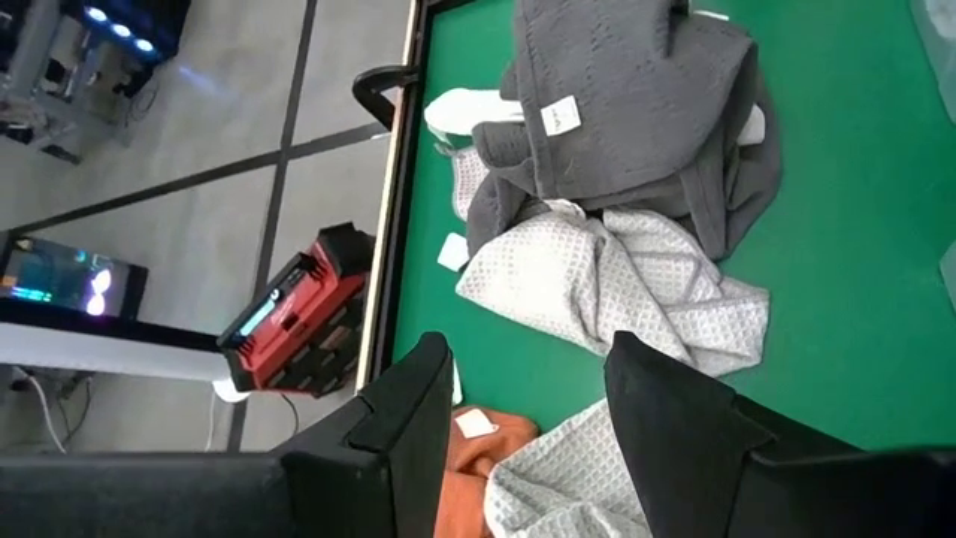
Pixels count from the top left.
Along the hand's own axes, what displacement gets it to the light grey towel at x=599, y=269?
Right by 8.5 centimeters, down by 7.8 centimeters and forward by 27.9 centimeters.
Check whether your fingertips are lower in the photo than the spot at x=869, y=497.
No.
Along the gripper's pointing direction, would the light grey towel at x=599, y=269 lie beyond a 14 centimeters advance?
Yes.
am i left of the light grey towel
Yes.
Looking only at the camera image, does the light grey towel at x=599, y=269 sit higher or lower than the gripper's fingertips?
Higher.
